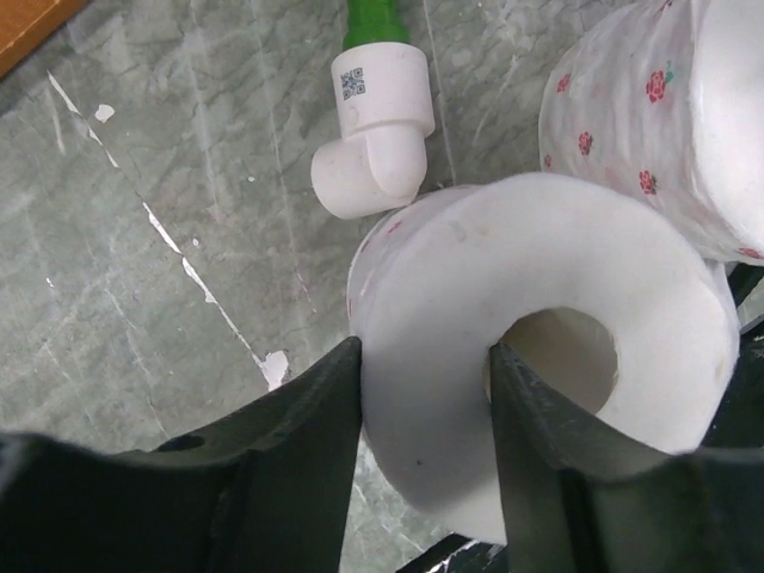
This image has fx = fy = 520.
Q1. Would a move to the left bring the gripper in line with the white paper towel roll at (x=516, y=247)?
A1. no

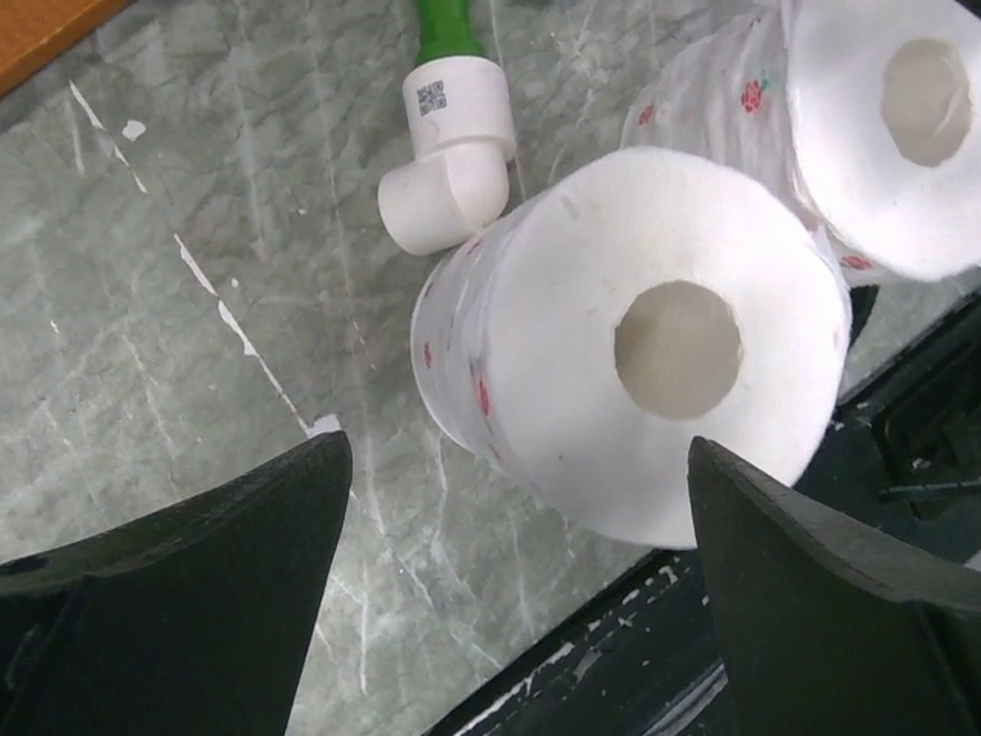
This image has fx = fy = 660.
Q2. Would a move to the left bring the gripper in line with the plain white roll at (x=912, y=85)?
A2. no

